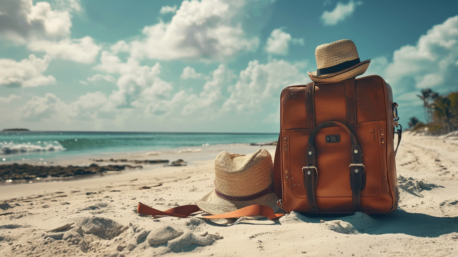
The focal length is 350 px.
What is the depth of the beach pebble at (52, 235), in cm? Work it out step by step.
Edges: (44, 235), (63, 235)
Actual span ≈ 5.3 cm
Span in pixels = 63 − 44 = 19 px
Depth = focal length × actual span / span in pixels = 350 × 5.3 / 19 = 97.6 cm
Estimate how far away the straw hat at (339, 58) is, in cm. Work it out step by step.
Edges: (308, 74), (370, 59)
Actual span ≈ 21.0 cm
Span in pixels = √((370 − 308)² + (74 − 59)²) = 64 px
Depth = focal length × actual span / span in pixels = 350 × 21.0 / 64 = 114.8 cm
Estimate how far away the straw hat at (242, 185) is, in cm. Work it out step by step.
Edges: (195, 203), (276, 203)
Actual span ≈ 29.7 cm
Span in pixels = 276 − 195 = 81 px
Depth = focal length × actual span / span in pixels = 350 × 29.7 / 81 = 128.3 cm
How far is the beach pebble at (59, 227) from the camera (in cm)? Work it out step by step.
Edges: (47, 232), (73, 223)
Actual span ≈ 8.4 cm
Span in pixels = √((73 − 47)² + (232 − 223)²) = 28 px
Depth = focal length × actual span / span in pixels = 350 × 8.4 / 28 = 105.0 cm
